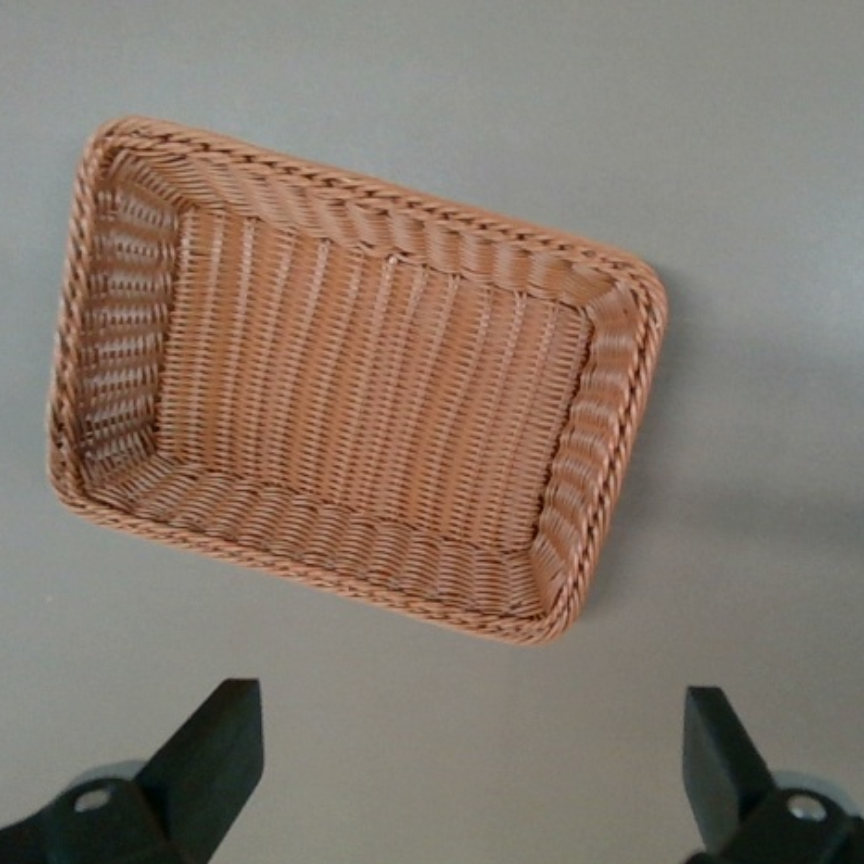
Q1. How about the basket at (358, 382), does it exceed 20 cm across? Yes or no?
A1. Yes.

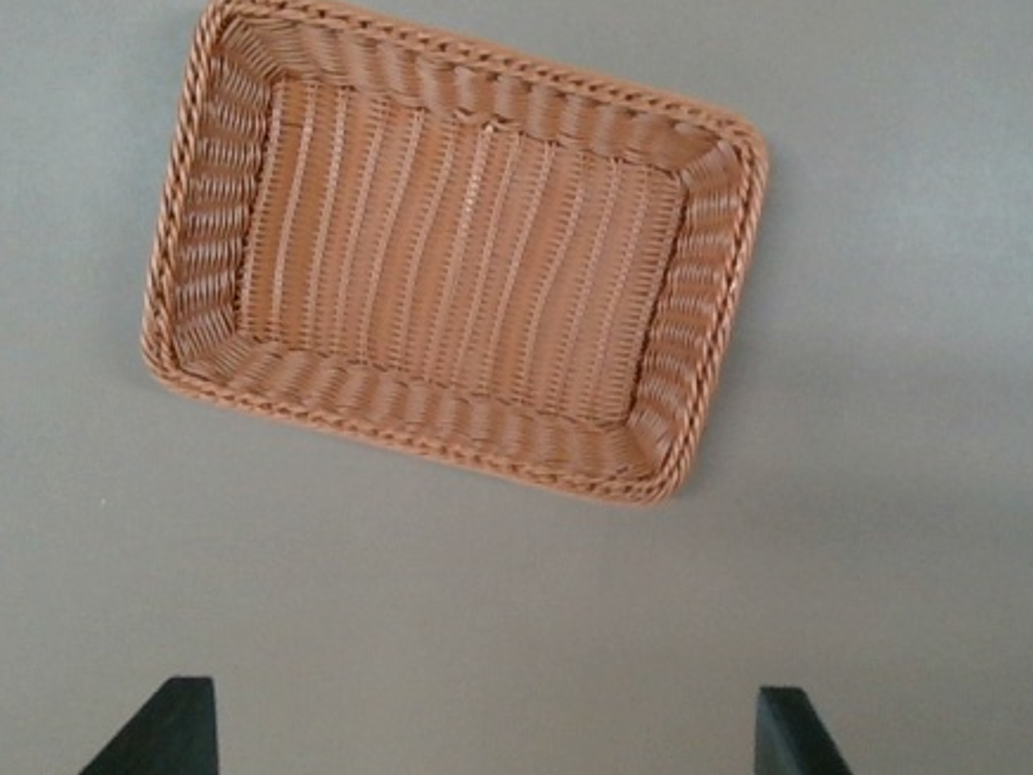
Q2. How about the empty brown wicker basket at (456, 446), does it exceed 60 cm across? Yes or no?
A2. No.

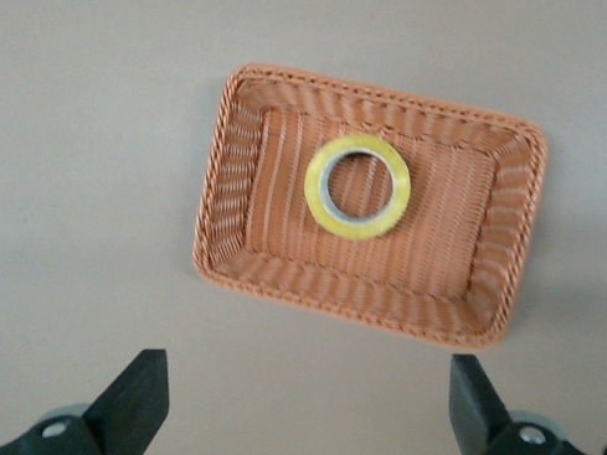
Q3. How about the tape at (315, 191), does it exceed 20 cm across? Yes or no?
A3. No.

